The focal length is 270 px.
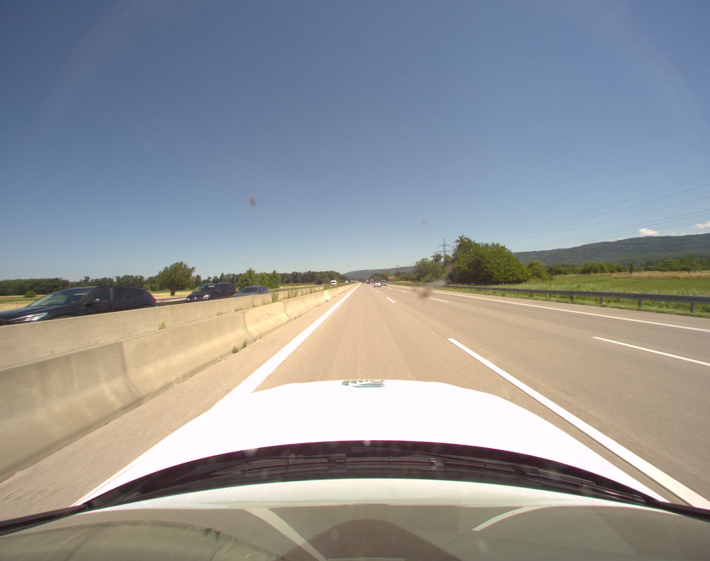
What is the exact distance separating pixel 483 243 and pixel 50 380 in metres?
65.5

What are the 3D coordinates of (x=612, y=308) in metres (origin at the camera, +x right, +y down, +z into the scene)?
(12.23, 1.43, 12.84)

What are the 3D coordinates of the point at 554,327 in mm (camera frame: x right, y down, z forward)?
(5988, 1466, 8193)

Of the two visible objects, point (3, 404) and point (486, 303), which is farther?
point (486, 303)

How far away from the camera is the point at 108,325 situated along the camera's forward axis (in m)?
5.57

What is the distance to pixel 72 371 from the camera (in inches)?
111

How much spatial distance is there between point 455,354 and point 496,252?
54.6 meters

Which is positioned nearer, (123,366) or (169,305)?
(123,366)

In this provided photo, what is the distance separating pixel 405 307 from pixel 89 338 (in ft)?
41.0

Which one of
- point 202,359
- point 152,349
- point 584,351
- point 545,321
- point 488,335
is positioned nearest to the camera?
point 152,349

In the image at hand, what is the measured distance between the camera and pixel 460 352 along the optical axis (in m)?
5.57

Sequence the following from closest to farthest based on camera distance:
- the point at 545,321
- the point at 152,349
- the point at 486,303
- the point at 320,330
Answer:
the point at 152,349 < the point at 320,330 < the point at 545,321 < the point at 486,303

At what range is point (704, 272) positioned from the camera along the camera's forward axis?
64181mm

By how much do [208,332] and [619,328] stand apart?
11.1 metres

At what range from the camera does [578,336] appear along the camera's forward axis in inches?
269

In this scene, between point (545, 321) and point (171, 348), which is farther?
point (545, 321)

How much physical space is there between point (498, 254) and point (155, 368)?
5875cm

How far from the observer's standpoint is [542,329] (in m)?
7.96

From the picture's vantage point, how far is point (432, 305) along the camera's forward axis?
15910 mm

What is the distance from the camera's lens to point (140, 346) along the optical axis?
3.73m

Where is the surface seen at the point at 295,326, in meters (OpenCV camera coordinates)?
(-2.23, 1.61, 9.20)

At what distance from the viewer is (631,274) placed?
74630 millimetres

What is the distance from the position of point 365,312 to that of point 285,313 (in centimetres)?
414
